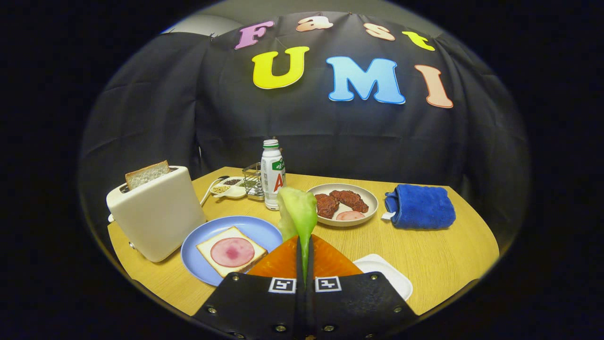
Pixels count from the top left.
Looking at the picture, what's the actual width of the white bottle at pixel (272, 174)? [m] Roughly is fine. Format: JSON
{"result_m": 0.06}
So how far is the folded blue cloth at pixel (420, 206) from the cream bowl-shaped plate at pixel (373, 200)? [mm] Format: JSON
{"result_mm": 141}
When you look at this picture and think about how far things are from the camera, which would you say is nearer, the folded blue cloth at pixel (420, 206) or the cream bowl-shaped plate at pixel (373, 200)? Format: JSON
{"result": "folded blue cloth"}
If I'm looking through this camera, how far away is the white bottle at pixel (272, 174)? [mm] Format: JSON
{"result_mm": 374}
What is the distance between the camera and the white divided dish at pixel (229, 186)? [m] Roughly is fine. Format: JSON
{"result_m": 0.51}
